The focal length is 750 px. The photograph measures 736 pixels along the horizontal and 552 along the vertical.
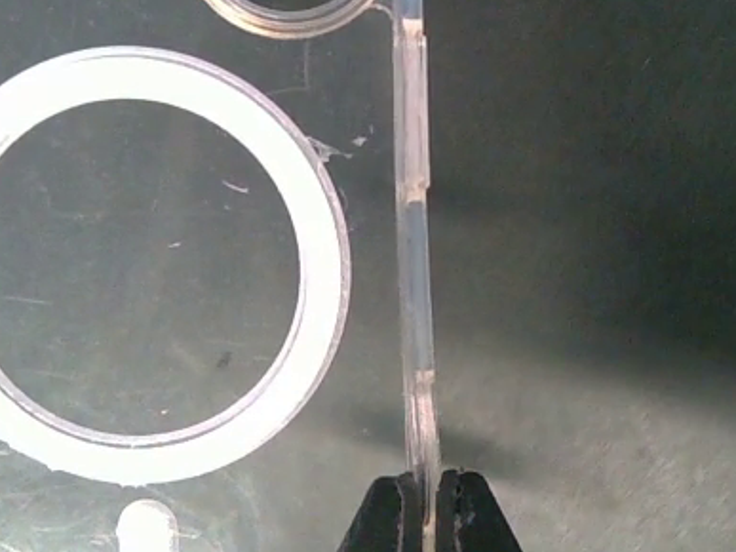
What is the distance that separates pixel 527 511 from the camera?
14.2 centimetres

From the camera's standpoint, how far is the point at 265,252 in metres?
0.099

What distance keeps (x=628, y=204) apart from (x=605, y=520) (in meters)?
0.059

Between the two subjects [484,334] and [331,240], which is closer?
[331,240]

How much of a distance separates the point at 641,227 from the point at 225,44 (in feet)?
0.243

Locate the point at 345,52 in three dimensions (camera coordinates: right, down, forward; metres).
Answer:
(-0.003, -0.029, 0.096)

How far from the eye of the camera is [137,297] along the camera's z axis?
0.336ft

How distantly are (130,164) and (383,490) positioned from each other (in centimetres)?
5.4

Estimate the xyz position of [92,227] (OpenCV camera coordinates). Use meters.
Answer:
(-0.037, -0.007, 0.102)

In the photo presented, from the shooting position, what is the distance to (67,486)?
0.341ft

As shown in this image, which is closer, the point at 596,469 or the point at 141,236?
the point at 141,236

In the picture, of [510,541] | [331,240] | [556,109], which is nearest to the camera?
[510,541]

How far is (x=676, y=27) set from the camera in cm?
11.7

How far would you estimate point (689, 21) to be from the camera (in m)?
0.116

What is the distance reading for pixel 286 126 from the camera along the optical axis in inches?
3.84

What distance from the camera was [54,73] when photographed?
10.0 centimetres

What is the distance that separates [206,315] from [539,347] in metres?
0.063

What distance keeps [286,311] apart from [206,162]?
0.073 feet

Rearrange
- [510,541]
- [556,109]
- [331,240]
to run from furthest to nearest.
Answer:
[556,109]
[331,240]
[510,541]

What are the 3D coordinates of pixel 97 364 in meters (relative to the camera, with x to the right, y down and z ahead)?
(-0.037, 0.012, 0.104)

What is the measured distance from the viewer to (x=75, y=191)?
0.101 meters

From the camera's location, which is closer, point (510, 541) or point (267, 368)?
point (510, 541)
